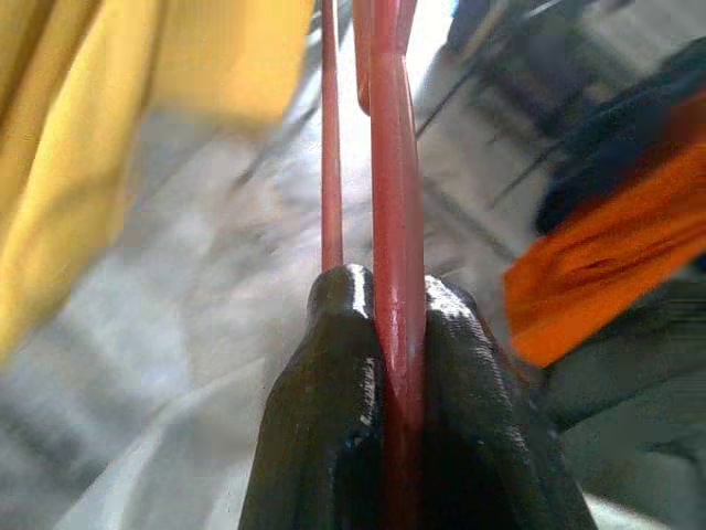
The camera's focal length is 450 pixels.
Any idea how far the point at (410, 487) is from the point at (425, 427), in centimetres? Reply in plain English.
A straight line from the point at (410, 487) to the point at (425, 427) would be 0.8 centimetres long.
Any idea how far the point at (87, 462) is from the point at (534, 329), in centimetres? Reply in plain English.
A straight line from the point at (87, 462) to the point at (534, 329) would be 79.0 centimetres long.
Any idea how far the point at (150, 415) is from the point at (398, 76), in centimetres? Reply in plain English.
A straight line from the point at (150, 415) to the point at (398, 76) would be 78.8 centimetres long.
